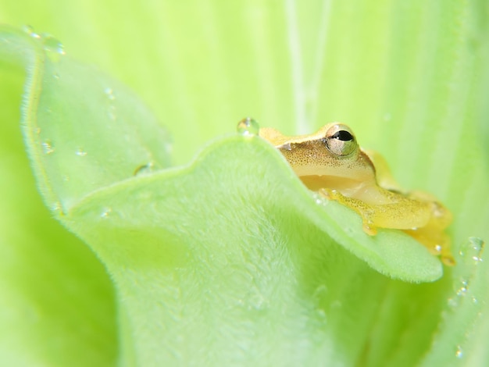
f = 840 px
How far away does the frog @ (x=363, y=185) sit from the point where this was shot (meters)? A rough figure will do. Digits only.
0.08
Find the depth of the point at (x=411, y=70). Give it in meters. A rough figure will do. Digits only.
0.08
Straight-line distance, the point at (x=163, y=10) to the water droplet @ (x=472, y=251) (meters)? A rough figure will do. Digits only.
0.04
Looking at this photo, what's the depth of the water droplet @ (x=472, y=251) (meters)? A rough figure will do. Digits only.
0.07
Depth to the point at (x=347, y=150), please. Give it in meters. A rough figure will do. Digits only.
0.08
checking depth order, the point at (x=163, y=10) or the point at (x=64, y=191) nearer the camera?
point at (x=64, y=191)
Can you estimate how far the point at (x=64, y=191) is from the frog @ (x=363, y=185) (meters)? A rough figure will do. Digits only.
0.03
